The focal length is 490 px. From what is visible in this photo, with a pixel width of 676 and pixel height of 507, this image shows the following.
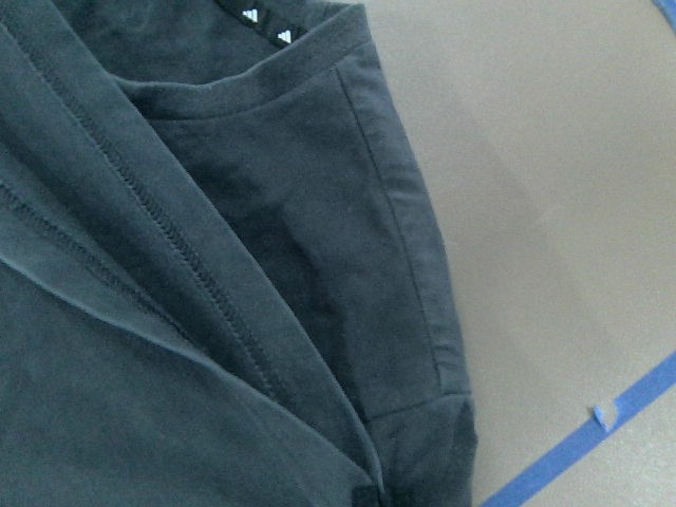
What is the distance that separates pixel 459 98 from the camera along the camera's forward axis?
204 mm

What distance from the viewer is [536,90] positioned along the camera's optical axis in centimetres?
20.3

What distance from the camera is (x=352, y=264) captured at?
188 millimetres

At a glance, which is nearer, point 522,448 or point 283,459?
point 283,459

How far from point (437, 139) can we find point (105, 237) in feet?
0.440

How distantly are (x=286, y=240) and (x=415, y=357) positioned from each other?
66 millimetres

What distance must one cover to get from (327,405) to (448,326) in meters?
0.053

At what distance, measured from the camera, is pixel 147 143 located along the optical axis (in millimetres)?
173

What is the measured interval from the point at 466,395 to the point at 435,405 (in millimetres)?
12

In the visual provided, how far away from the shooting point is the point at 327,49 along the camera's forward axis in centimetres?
18.6

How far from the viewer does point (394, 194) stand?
0.187 meters

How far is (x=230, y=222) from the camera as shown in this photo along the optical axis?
192 millimetres

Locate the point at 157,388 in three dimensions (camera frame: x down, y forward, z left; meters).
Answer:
(0.048, 0.172, 0.064)

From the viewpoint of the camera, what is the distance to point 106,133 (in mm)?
171

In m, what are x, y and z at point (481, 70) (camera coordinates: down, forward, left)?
(-0.076, 0.204, -0.059)

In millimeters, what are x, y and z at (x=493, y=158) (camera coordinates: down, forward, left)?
(-39, 203, -64)

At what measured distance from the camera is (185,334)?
17.1 centimetres

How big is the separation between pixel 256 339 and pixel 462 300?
8.6cm

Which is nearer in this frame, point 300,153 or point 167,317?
point 167,317

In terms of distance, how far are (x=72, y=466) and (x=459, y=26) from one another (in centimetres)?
22.5

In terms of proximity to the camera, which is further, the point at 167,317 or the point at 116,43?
the point at 116,43
